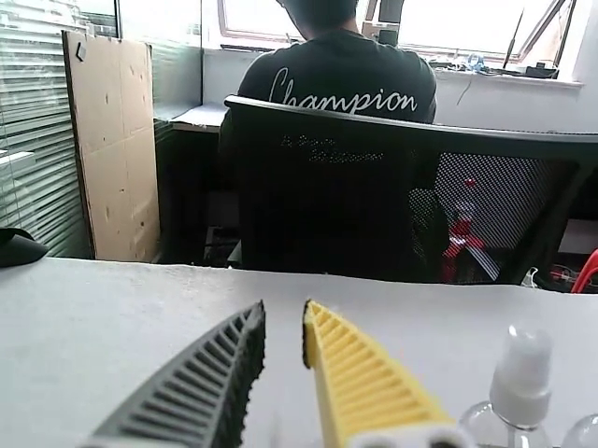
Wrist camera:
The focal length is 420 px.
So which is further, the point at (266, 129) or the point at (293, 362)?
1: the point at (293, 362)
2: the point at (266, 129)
2: the point at (266, 129)
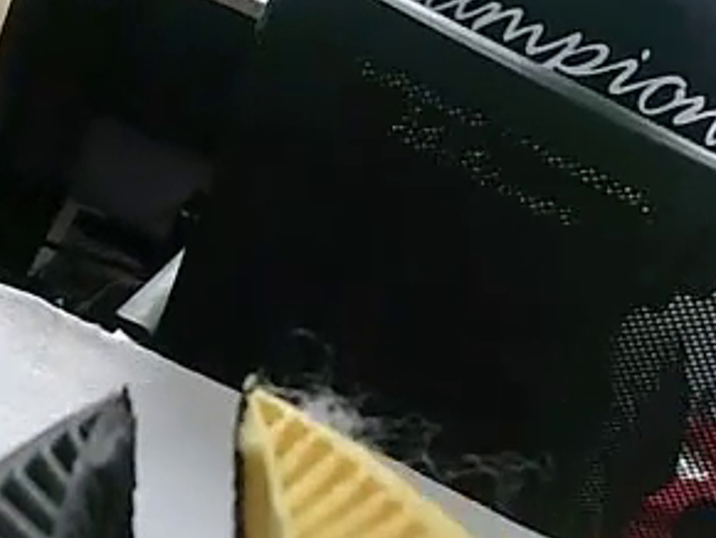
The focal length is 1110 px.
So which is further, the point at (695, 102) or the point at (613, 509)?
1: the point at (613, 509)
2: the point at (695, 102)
2: the point at (695, 102)
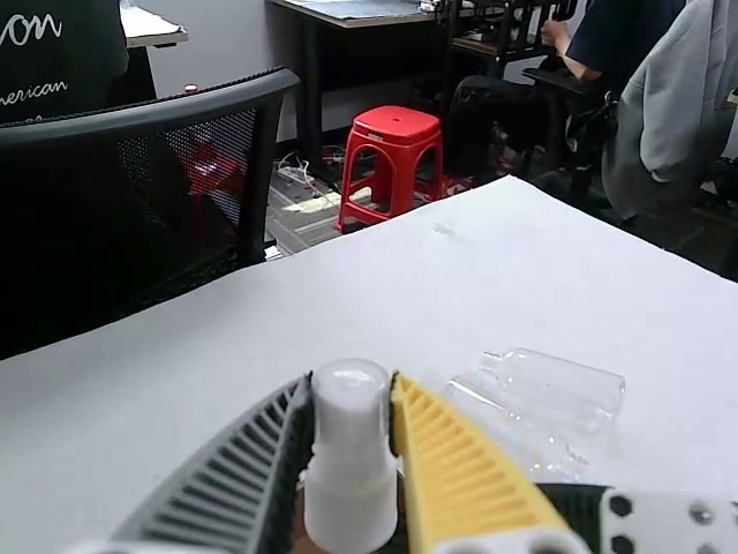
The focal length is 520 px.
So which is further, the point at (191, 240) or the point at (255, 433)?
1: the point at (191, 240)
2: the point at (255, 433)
1: the point at (191, 240)
